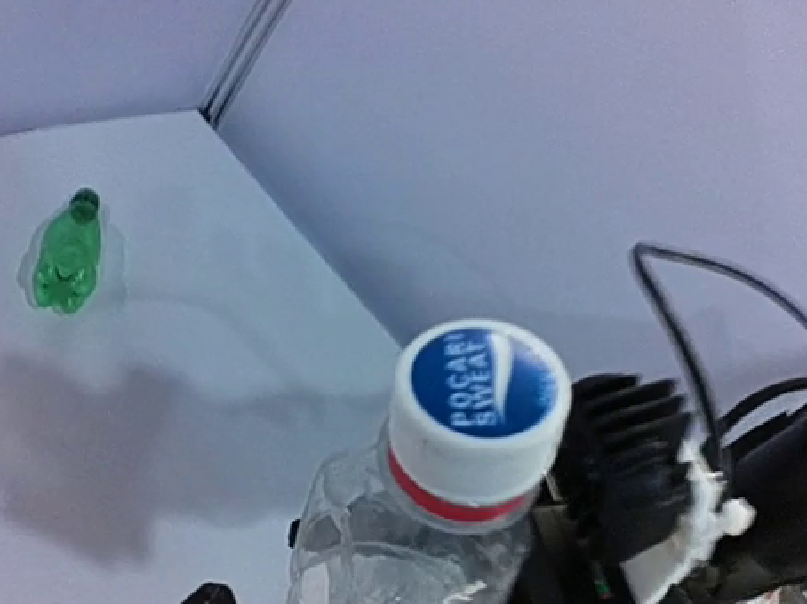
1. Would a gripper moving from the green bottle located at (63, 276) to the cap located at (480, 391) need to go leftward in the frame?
no
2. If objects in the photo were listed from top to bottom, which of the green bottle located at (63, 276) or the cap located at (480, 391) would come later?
the cap
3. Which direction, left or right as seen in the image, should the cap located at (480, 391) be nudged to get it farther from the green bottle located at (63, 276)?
right
